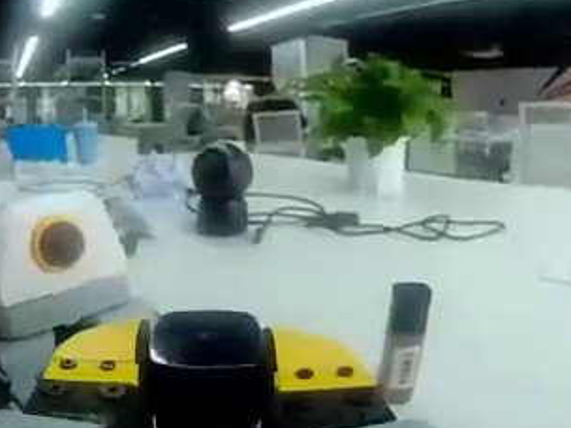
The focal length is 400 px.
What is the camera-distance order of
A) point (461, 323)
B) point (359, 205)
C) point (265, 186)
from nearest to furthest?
point (461, 323) → point (359, 205) → point (265, 186)

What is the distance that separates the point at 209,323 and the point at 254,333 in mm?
11

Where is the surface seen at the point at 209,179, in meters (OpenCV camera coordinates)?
(-0.114, -0.052, 0.591)

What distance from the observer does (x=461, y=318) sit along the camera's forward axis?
34.6 centimetres

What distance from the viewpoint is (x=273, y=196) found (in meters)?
0.881

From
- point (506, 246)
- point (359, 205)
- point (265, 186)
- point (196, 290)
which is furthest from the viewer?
point (265, 186)

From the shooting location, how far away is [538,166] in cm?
119.0

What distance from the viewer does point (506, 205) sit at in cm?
74.9

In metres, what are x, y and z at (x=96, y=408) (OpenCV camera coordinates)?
(-0.033, 0.039, 0.064)

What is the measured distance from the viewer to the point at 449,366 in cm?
27.6

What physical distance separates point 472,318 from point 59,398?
363mm

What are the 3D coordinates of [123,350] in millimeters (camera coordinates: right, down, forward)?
(-37, 34, 86)

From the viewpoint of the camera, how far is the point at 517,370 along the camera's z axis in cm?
25.3

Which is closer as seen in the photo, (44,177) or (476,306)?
(476,306)

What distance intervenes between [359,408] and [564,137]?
1.414 metres

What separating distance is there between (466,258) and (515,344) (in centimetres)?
21.9

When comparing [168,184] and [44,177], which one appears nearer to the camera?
[168,184]

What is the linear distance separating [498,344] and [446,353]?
51 mm

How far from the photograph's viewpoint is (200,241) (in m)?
0.583

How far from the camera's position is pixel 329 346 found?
93mm

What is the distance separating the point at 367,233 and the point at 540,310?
1.047 ft

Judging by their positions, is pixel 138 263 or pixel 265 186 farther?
pixel 265 186

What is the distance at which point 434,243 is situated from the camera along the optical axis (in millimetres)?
565
